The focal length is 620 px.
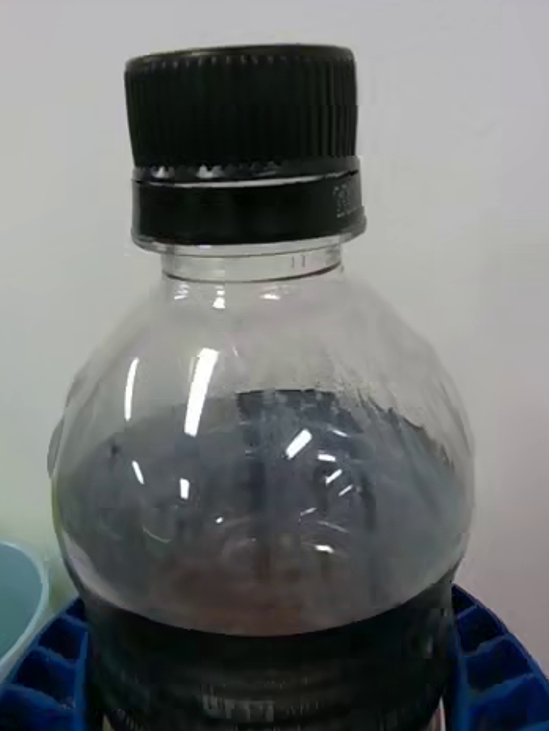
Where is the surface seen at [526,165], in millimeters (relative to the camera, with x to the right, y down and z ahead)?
(107, -84, 269)

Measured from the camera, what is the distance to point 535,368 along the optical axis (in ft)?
0.96

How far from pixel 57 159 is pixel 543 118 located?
9.51 inches

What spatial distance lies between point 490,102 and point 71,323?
250 millimetres

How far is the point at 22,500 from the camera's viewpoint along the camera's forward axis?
44.9cm

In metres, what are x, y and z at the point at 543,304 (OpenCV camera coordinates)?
(0.122, -0.027, 0.283)

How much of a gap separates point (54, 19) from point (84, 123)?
0.163 ft

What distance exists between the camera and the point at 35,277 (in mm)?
371

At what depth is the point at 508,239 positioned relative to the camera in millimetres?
281

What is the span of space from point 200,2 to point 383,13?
0.09 meters

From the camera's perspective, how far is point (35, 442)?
0.42 m

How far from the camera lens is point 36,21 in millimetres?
322

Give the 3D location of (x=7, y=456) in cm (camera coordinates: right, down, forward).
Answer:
(-19.1, 6.6, 43.5)

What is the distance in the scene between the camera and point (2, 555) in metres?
0.40

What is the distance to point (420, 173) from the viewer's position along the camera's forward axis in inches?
11.28

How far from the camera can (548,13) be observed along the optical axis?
0.820ft
